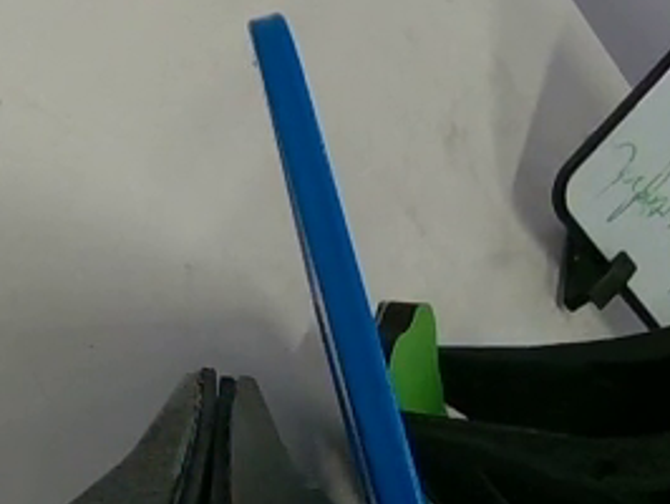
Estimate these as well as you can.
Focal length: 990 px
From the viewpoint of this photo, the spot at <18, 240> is 28 cm away.
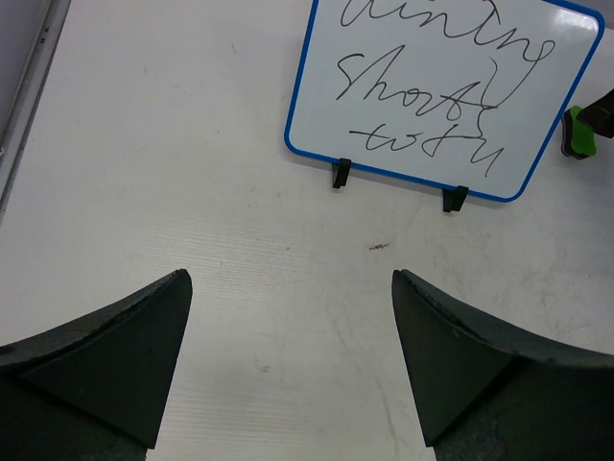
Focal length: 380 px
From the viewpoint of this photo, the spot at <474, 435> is 8 cm away.
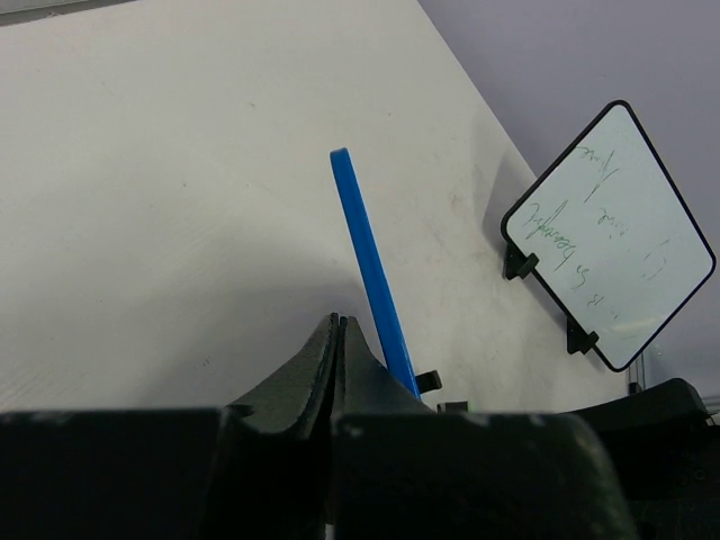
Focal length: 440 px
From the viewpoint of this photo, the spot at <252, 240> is 28 cm away.
